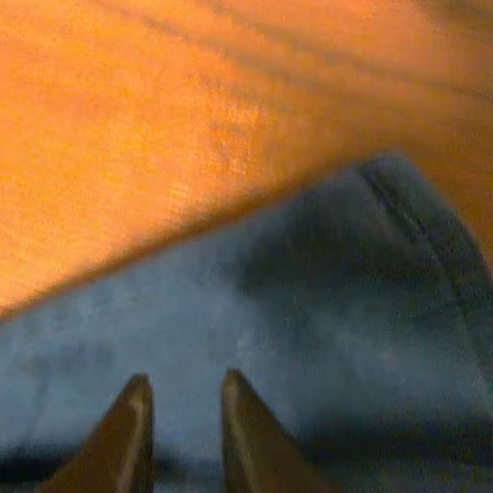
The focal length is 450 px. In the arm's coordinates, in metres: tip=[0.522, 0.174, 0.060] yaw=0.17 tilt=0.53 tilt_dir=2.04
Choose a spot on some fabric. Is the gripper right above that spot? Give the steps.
Fabric: pixel (329, 296)
Where the gripper would land: (214, 355)
Error right in the picture ≈ 0.040 m
Error up in the picture ≈ 0.022 m
Picture right, in the arm's axes = (cos(yaw), sin(yaw)) = (cos(0.17), sin(0.17)) = (0.986, 0.169)
Picture up, in the arm's axes = (-sin(yaw), cos(yaw)) = (-0.169, 0.986)
Move = error right * picture right + error up * picture up = 0.040 * (0.986, 0.169) + 0.022 * (-0.169, 0.986) = (0.036, 0.028) m
Target = tip + move = (0.522, 0.174) + (0.036, 0.028) = (0.558, 0.202) m
Distance to move = sqrt(0.036^2 + 0.028^2) = 0.046 m
Lined up (within 0.02 m)? 0.046 >= 0.02, so no
